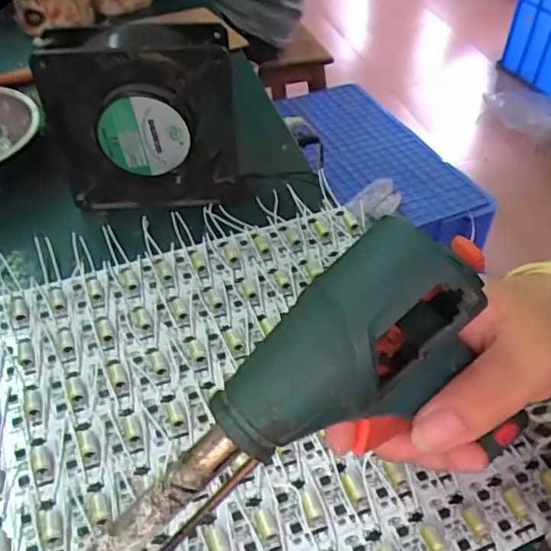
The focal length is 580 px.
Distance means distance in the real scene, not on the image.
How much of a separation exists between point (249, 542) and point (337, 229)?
0.730 feet

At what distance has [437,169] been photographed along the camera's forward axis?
3.419 feet

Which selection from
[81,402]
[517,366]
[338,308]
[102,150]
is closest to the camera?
[338,308]

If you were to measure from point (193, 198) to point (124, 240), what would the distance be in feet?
0.200

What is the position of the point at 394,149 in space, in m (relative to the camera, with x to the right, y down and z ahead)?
(0.226, -0.239, 1.100)

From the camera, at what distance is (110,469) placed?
0.919 feet

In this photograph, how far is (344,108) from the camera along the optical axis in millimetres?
1195

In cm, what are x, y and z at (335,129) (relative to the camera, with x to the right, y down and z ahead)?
(11.8, -28.9, 114.3)

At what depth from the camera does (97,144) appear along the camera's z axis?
0.397 meters

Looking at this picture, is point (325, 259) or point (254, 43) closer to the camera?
point (325, 259)

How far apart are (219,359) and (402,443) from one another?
0.136 metres

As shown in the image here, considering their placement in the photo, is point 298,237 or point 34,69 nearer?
point 34,69

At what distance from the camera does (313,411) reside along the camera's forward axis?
170mm

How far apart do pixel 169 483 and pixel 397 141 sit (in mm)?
1024

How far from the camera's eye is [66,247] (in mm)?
394

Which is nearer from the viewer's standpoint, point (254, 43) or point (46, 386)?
point (46, 386)

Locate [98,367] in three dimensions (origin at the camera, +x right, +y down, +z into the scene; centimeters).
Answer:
(-9.9, 5.1, 32.2)

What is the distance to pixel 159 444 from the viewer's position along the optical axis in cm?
29.0

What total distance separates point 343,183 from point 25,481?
32.26 inches

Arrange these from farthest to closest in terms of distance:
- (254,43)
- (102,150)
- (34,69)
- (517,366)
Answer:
(254,43) → (102,150) → (34,69) → (517,366)

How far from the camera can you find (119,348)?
33.2 centimetres

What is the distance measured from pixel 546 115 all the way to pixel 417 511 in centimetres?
218.1

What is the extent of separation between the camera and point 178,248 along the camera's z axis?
39.3cm
